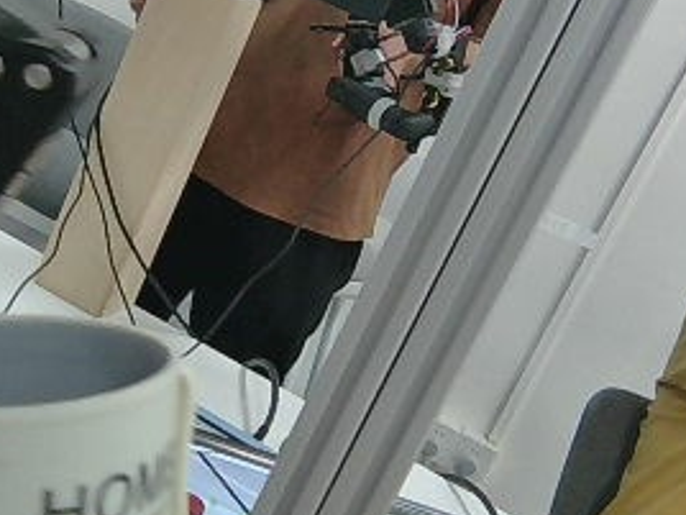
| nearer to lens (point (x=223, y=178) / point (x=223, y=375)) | Point (x=223, y=375). |
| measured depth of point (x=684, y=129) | 2.42 m. |
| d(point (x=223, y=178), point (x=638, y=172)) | 1.09 m. |
